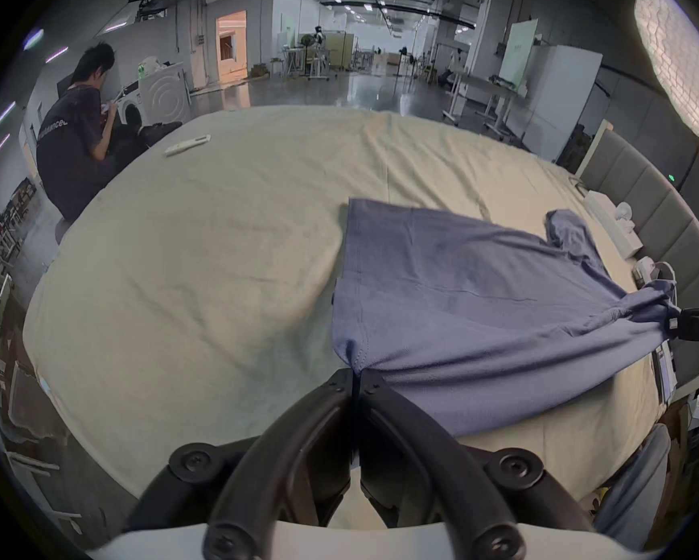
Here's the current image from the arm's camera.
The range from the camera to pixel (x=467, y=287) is 28 cm.
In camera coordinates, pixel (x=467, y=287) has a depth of 28 cm.
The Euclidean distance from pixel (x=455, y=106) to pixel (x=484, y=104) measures 230 cm.
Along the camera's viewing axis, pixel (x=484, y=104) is 364 cm out.
